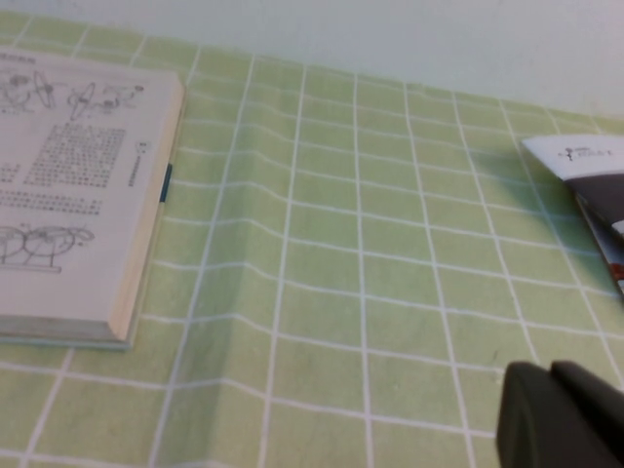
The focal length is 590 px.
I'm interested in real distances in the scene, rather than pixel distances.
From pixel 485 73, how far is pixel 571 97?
90 millimetres

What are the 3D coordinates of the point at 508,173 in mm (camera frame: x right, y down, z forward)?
(160, -60, 480)

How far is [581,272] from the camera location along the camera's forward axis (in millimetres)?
402

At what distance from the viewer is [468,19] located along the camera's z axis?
525mm

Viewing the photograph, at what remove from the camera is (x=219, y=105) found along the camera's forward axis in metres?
0.470

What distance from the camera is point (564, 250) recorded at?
1.368ft

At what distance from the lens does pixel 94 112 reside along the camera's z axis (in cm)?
39.9

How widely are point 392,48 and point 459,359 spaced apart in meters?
0.326

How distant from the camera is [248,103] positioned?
18.92 inches

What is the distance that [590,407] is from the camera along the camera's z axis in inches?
3.82

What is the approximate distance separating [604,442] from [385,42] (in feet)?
1.639

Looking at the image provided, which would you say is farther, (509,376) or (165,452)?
(165,452)

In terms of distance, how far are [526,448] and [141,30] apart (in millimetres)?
524

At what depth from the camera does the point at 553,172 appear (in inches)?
17.72

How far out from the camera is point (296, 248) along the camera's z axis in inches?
14.41

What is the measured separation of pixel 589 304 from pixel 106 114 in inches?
13.37

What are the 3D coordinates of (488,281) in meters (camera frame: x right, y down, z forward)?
(0.114, 0.022, 0.378)

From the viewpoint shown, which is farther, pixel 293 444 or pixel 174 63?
pixel 174 63

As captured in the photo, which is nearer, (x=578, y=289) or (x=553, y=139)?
(x=578, y=289)

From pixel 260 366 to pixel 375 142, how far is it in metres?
0.243

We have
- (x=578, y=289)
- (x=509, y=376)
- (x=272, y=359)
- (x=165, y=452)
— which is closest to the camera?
(x=509, y=376)

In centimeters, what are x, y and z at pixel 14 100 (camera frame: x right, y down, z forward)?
(-19.4, -9.6, 39.1)

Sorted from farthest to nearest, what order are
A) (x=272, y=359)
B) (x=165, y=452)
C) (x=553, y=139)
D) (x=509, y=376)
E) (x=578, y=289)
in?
(x=553, y=139) → (x=578, y=289) → (x=272, y=359) → (x=165, y=452) → (x=509, y=376)
